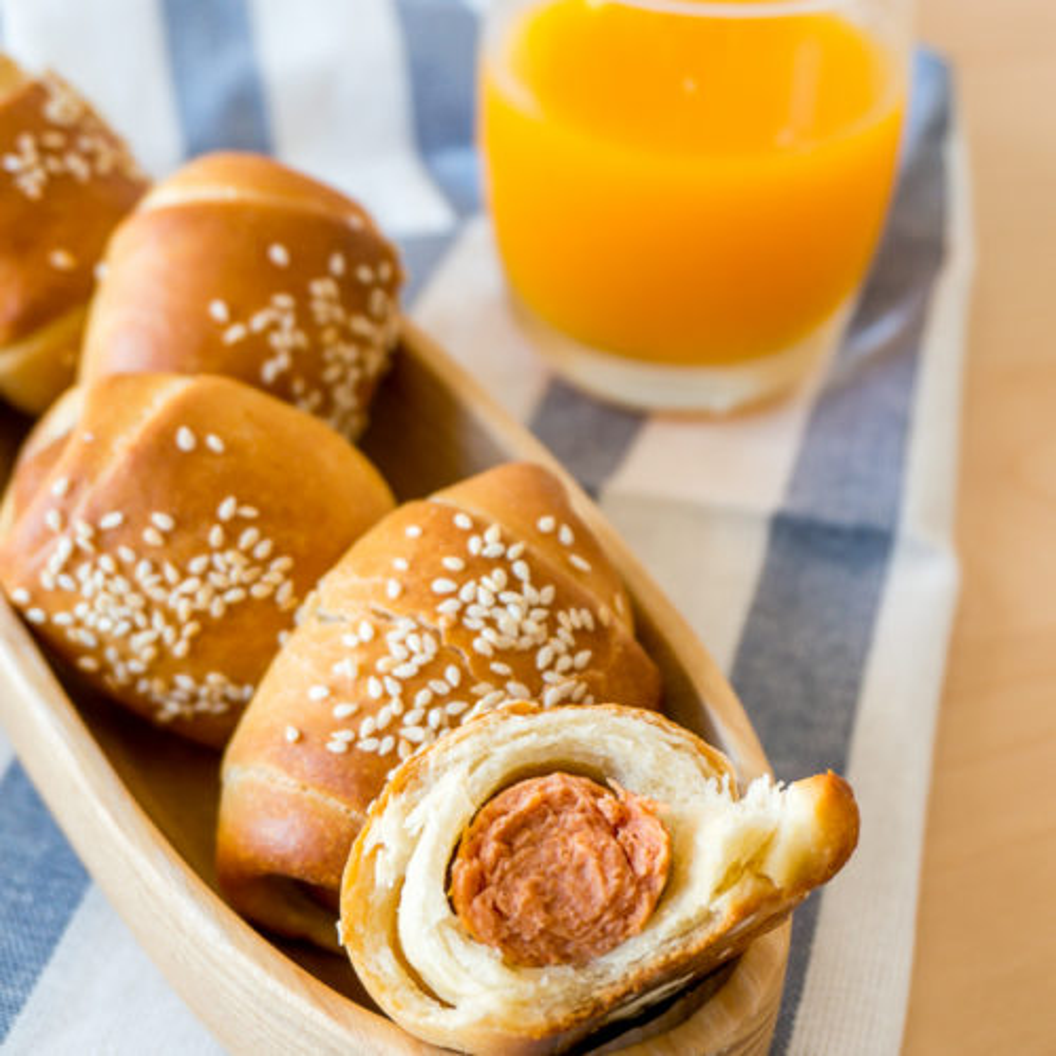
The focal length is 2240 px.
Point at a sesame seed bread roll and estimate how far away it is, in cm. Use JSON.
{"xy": [412, 674], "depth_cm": 33.2}
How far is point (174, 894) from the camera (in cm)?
31.1
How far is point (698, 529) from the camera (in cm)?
42.1
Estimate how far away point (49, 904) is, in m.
0.358
